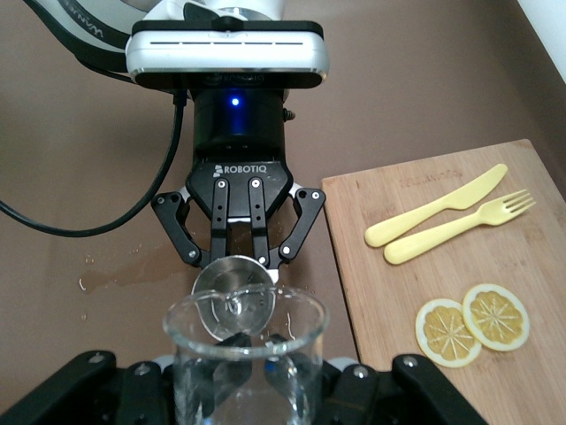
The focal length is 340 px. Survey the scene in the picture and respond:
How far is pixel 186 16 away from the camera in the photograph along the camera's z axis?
214mm

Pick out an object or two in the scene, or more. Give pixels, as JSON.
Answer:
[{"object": "clear glass beaker", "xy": [244, 355]}]

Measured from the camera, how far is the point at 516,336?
0.297 meters

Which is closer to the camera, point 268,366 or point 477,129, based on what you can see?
point 268,366

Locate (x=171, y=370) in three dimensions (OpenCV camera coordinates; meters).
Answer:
(-0.037, 0.051, 0.110)

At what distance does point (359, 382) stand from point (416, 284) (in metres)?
0.247

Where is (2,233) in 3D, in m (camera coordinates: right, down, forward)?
(-0.357, 0.024, 0.428)

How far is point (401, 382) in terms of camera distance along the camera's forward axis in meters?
0.101

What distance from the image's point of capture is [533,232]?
1.100 ft

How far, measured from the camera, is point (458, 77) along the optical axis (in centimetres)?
44.2

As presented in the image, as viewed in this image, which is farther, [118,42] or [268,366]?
[118,42]

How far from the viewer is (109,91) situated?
506mm

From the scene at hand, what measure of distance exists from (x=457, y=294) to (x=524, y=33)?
385mm

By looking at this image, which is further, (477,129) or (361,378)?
(477,129)

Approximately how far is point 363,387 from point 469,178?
327mm

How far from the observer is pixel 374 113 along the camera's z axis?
0.434 meters

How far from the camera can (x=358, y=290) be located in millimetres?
332

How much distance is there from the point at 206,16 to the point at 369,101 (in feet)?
0.912
